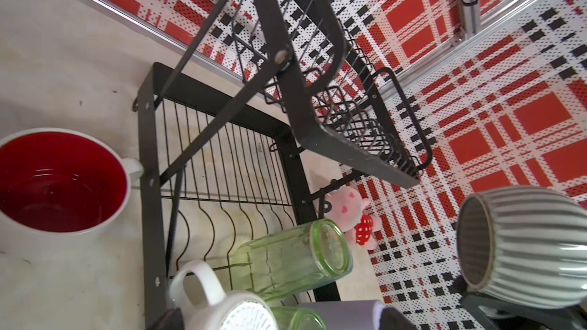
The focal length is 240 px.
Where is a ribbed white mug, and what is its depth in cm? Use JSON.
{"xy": [530, 242], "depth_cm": 17.9}
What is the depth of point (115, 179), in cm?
21.9
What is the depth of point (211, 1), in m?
0.442
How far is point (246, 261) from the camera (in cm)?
31.5
